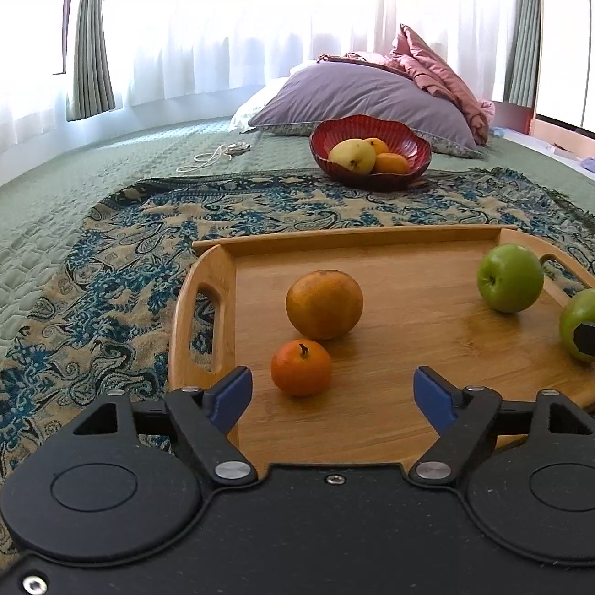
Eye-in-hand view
Depth-wise, of the small tangerine at (301, 374) and the wooden tray at (429, 243), the nearer is the small tangerine.
The width across the small tangerine at (301, 374) works out to 35 millimetres.
Between the red bowl at (370, 151) and the purple pillow at (365, 103), the nearer to the camera turns out to be the red bowl.
